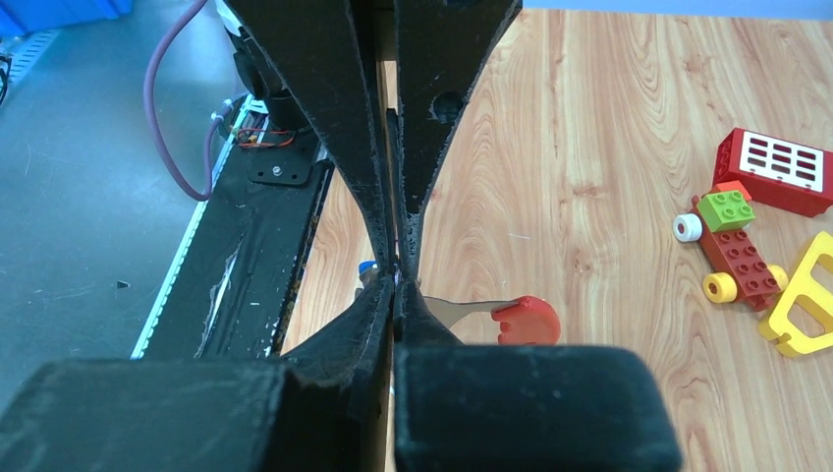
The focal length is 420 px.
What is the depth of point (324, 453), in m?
0.054
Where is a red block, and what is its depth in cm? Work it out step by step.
Location: (782, 169)
Opposite edges: (768, 204), (784, 141)
Size in the image = √((784 - 768)² + (204 - 141)²) = 65 px
Physical size ≈ 6.8 cm
Depth = focal length × physical size / size in the image = 420 × 6.8 / 65 = 43.9 cm
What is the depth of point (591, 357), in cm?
3.3
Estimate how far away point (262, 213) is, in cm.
46.1
